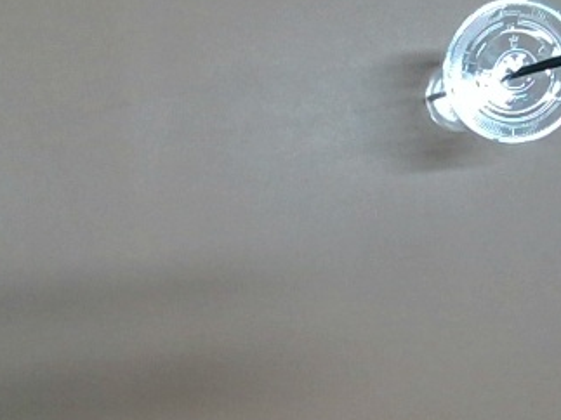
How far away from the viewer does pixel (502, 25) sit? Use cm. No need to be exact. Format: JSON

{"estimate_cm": 46}

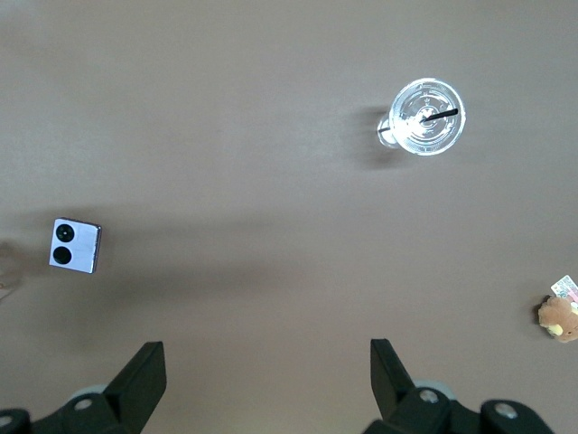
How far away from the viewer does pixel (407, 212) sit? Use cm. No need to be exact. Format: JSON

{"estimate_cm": 60}

